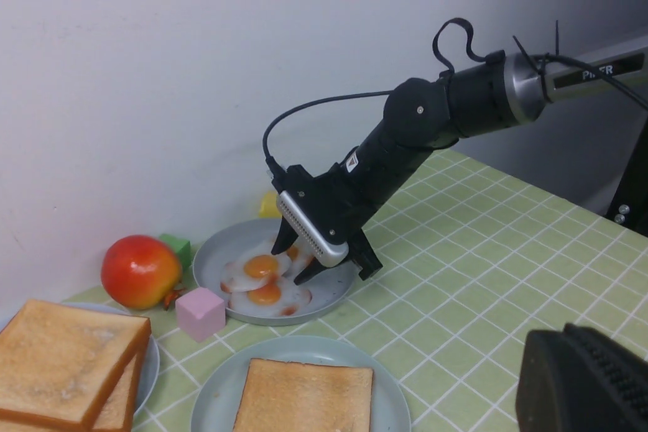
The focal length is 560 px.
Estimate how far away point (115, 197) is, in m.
0.601
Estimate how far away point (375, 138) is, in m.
0.518
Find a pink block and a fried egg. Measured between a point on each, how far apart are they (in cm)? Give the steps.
Pink block: pixel (200, 305), depth ≈ 57.1 cm
Fried egg: pixel (275, 300), depth ≈ 63.5 cm
Offset across the image ≈ 6.8 cm
Depth offset = 63.5 - 57.1 = 6.4 cm
Straight-line distance = sqrt(offset across the image^2 + depth offset^2) = sqrt(6.8^2 + 6.4^2) = 9.3 cm
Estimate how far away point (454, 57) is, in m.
0.924
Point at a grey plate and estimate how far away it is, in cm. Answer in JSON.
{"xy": [300, 349], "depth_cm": 57.6}
